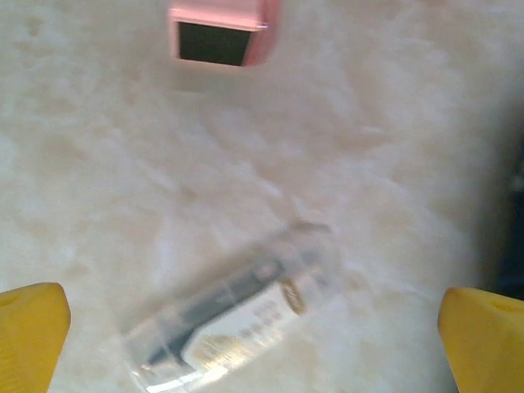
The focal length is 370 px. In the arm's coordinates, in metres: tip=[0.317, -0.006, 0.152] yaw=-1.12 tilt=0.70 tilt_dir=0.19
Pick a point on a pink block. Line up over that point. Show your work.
Pink block: pixel (219, 10)
Where the gripper would land: (202, 273)
Error right in the picture ≈ -0.002 m
Error up in the picture ≈ 0.140 m
Picture right, in the arm's axes = (cos(yaw), sin(yaw)) = (cos(-1.12), sin(-1.12)) = (0.436, -0.900)
Picture up, in the arm's axes = (-sin(yaw), cos(yaw)) = (0.900, 0.436)
Move = error right × picture right + error up × picture up = -0.002 × (0.436, -0.900) + 0.140 × (0.900, 0.436) = (0.125, 0.063) m
Target = tip + move = (0.317, -0.006) + (0.125, 0.063) = (0.442, 0.057) m
Length of the move = √(0.125² + 0.063²) = 0.140 m
Already lined up (within 0.02 m)? 0.140 ≥ 0.02, so no
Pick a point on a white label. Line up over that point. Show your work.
White label: pixel (232, 313)
Where the gripper would land: (202, 273)
Error right in the picture ≈ 0.015 m
Error up in the picture ≈ -0.021 m
Picture right, in the arm's axes = (cos(yaw), sin(yaw)) = (cos(-1.12), sin(-1.12)) = (0.436, -0.900)
Picture up, in the arm's axes = (-sin(yaw), cos(yaw)) = (0.900, 0.436)
Move = error right × picture right + error up × picture up = 0.015 × (0.436, -0.900) + (-0.021) × (0.900, 0.436) = (-0.012, -0.023) m
Target = tip + move = (0.317, -0.006) + (-0.012, -0.023) = (0.305, -0.029) m
Length of the move = √((-0.012)² + (-0.023)²) = 0.026 m
Already lined up (within 0.02 m)? 0.026 ≥ 0.02, so no
